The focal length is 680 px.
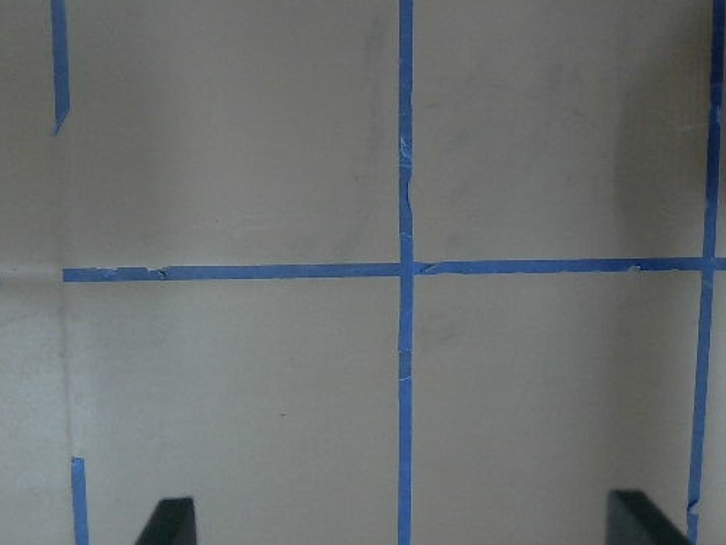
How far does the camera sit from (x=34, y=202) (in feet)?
1.545

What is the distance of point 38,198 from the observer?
1.544ft

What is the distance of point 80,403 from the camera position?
1.615 ft

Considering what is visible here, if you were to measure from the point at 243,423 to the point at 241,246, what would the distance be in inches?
5.26

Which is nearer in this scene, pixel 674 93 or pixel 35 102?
pixel 35 102

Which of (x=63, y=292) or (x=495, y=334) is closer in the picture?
(x=63, y=292)

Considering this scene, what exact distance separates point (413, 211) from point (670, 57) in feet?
0.732

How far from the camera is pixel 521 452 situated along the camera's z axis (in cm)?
53.3

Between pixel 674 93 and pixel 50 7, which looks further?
pixel 674 93

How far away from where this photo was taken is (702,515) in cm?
55.6

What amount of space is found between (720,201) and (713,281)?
6.2 cm

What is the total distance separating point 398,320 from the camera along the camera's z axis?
0.509 meters

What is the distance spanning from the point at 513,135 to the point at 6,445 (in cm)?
43.7

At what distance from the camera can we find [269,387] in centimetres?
50.6

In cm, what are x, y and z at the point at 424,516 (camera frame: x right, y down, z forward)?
(4.8, 19.1, 53.1)

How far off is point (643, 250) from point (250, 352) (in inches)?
12.17

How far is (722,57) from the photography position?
20.05 inches

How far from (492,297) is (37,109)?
0.354 meters

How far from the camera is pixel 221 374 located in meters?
0.500

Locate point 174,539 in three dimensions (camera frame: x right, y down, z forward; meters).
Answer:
(-0.036, 0.051, 0.128)

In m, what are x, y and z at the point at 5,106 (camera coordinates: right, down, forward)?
(-0.248, -0.115, 0.460)
